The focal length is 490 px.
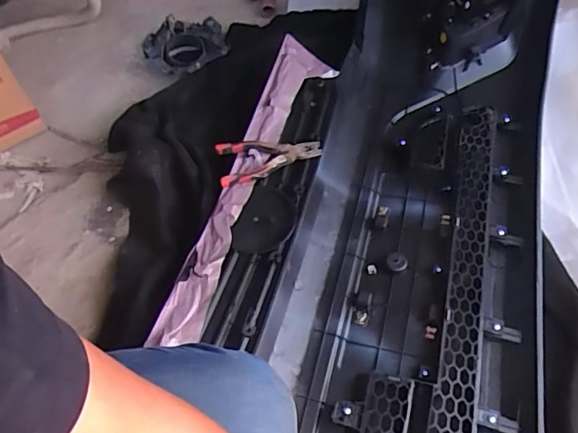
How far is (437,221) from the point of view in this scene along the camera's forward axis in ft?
2.937

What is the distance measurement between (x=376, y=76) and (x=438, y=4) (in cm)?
20.5

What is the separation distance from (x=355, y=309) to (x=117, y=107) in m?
0.883

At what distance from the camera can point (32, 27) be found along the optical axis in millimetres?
1620

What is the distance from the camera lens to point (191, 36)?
1370mm

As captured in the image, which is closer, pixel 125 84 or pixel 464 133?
pixel 464 133

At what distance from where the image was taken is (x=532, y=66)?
1.062 meters

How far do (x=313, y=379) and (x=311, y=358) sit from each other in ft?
0.108

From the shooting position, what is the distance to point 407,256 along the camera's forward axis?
0.855 meters

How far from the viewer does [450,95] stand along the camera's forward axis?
3.517ft

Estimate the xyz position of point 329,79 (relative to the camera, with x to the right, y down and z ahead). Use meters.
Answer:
(0.088, -0.295, 1.055)

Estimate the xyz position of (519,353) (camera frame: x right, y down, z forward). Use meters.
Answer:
(0.350, 0.208, 0.746)

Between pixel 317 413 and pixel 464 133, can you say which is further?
pixel 464 133

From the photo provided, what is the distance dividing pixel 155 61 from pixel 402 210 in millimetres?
806

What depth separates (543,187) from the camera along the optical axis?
90.2cm

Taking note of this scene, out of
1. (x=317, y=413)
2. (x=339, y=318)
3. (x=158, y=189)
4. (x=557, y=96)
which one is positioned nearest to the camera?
(x=317, y=413)

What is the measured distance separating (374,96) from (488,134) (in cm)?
24.4

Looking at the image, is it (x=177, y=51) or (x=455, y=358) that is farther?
(x=177, y=51)

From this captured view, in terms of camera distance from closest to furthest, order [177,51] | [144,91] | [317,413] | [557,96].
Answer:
[317,413] < [557,96] < [144,91] < [177,51]

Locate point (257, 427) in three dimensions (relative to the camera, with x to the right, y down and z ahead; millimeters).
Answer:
(-26, 174, 405)

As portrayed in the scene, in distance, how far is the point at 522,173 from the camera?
91.7cm

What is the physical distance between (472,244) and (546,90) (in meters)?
0.437

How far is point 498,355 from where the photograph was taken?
75.2 cm
